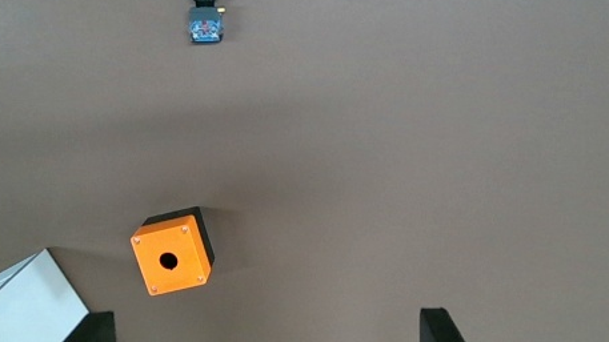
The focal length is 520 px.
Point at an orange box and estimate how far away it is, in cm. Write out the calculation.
Position in the image: (171, 245)
Edge pixels: (137, 261), (209, 243)
Span in pixels = √((209 − 137)² + (261 − 243)²) = 74 px
Real span ≈ 8.8 cm
Distance from the camera = focal length × real span ÷ span in pixels = 520 × 8.8 ÷ 74 = 61.8 cm
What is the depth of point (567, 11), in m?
0.601
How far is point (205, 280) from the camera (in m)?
0.615
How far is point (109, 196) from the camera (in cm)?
65.8
